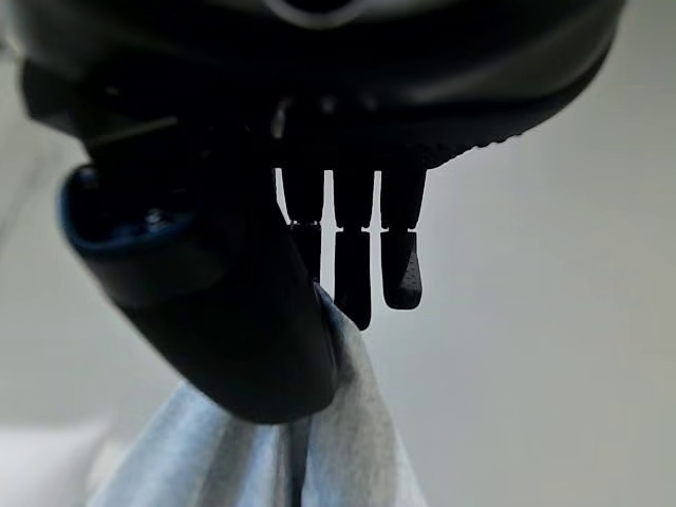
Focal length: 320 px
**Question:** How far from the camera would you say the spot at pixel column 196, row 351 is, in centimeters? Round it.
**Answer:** 7cm

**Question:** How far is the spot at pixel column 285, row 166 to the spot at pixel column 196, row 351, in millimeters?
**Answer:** 50mm

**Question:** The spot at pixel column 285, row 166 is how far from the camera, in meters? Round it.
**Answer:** 0.08m

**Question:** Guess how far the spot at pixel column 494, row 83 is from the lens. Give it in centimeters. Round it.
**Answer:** 6cm

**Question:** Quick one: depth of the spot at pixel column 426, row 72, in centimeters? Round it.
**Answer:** 6cm

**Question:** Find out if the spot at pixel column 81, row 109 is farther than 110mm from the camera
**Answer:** No

